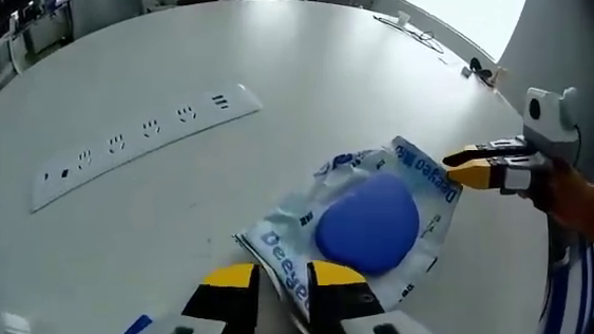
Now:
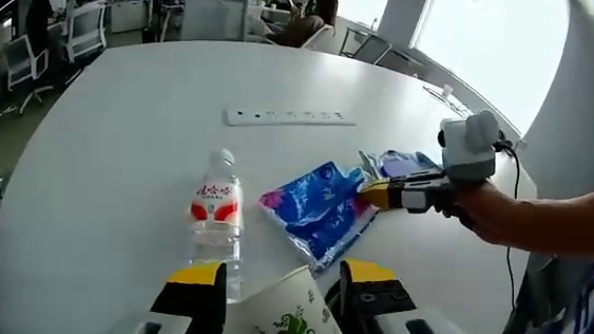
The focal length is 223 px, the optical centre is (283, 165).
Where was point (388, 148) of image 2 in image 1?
[334, 148]
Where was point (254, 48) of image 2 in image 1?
[128, 25]
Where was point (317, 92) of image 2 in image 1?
[190, 64]
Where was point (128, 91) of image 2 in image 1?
out of view
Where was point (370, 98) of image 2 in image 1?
[296, 45]
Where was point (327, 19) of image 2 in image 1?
out of view
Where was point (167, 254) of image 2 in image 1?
out of view
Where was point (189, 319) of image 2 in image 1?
on the gripper
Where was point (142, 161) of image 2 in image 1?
out of view
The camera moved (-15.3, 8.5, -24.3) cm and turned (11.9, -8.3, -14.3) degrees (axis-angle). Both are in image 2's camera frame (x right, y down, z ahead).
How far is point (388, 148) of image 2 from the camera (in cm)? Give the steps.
Same point in image 1: (334, 148)
Lens distortion: too large to triangulate
Depth ≈ 46.1 cm
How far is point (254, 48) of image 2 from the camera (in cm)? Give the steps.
Same point in image 1: (128, 25)
Lens distortion: too large to triangulate
Depth ≈ 79.5 cm
